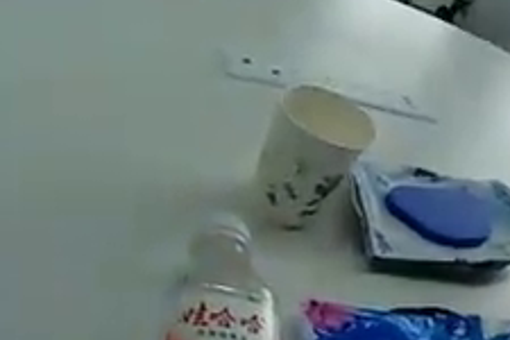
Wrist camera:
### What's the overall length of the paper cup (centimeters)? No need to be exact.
approx. 9 cm

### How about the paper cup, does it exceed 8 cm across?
no

